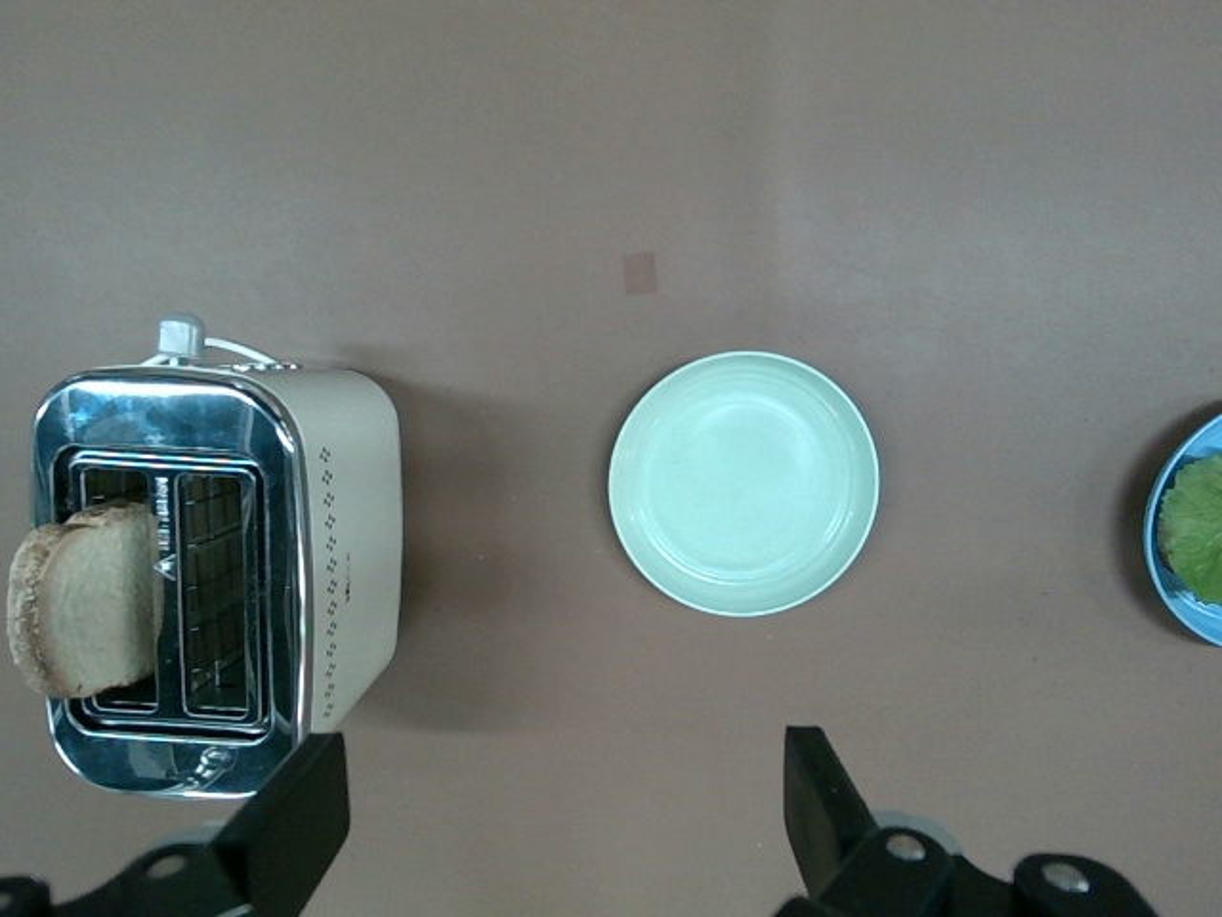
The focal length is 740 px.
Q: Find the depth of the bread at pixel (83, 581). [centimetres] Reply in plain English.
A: Relative to the camera, the bread at pixel (83, 581) sits at a depth of 38.2cm.
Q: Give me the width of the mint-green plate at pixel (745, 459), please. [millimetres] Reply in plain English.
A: The true width of the mint-green plate at pixel (745, 459) is 199mm.
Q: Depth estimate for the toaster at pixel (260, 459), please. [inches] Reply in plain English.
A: The depth of the toaster at pixel (260, 459) is 15.4in.
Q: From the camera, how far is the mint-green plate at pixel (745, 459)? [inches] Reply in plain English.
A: The distance from the camera to the mint-green plate at pixel (745, 459) is 22.1in.
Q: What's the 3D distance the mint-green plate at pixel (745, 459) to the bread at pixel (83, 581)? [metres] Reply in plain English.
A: Taking depth into account, the mint-green plate at pixel (745, 459) and the bread at pixel (83, 581) are 0.421m apart.
